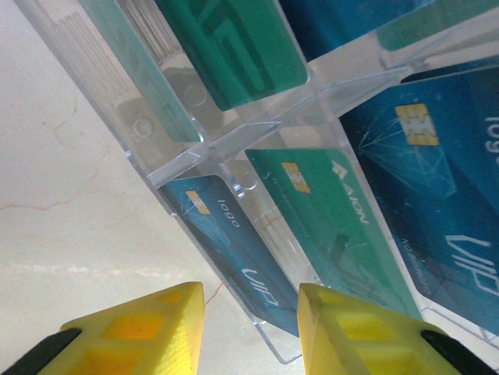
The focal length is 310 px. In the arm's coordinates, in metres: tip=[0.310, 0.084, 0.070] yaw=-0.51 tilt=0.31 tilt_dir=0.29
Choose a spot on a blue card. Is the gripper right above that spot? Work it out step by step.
Blue card: pixel (203, 201)
Going straight down, the gripper lands at: (234, 250)
Gap right in the picture ≈ -0.012 m
Gap up in the picture ≈ 0.023 m
Picture right, in the arm's axes = (cos(yaw), sin(yaw)) = (cos(-0.51), sin(-0.51)) = (0.873, -0.488)
Picture up, in the arm's axes = (-sin(yaw), cos(yaw)) = (0.488, 0.873)
Move = gap right * picture right + gap up * picture up = -0.012 * (0.873, -0.488) + 0.023 * (0.488, 0.873) = (0.001, 0.026) m
Goal = tip + move = (0.310, 0.084) + (0.001, 0.026) = (0.311, 0.110) m
Length of the move = sqrt(0.001^2 + 0.026^2) = 0.026 m
Lined up (within 0.02 m)? 0.026 >= 0.02, so no
